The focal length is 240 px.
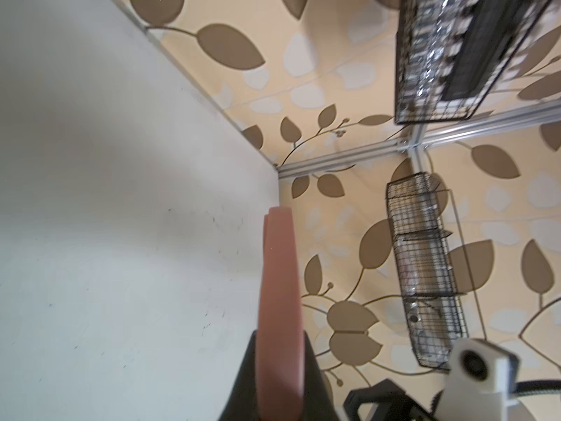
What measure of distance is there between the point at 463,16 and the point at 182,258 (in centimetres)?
39.5

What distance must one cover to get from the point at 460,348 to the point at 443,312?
409 mm

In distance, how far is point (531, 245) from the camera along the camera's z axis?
1.785 feet

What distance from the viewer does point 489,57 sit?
232mm

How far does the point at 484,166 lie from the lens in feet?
2.011

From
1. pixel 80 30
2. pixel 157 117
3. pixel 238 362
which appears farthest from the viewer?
pixel 238 362

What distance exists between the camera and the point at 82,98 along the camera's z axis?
241 mm

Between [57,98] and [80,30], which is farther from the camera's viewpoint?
[80,30]

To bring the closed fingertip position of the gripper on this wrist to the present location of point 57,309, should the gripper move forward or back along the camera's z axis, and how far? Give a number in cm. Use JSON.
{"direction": "forward", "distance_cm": 10.2}

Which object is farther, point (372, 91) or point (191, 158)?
point (372, 91)

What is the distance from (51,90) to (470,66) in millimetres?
412

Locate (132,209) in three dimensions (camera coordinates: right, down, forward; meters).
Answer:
(-0.174, -0.001, 0.272)

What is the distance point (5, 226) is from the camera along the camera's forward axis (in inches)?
6.91

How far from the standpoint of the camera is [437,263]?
57.2 centimetres

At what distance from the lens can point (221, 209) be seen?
44.0cm

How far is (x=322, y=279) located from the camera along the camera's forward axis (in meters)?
0.704

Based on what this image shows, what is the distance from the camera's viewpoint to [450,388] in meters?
0.214

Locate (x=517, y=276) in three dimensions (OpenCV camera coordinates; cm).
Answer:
(54.4, 14.3, 53.9)

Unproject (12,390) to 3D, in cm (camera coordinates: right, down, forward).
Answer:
(-19.4, 12.1, 16.7)

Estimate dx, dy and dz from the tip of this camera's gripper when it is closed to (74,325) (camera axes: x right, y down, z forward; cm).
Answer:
(-18.1, 4.4, 11.2)

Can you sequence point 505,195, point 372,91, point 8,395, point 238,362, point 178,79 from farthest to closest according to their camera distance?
point 505,195 → point 372,91 → point 238,362 → point 178,79 → point 8,395

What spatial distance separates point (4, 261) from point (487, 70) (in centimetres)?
45.9

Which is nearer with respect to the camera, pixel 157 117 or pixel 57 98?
pixel 57 98

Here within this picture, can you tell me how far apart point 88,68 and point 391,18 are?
0.419 metres

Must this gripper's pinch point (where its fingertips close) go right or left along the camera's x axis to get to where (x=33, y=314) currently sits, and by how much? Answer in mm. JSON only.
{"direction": "left", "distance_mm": 193}

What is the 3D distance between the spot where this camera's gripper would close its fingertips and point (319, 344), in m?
0.656
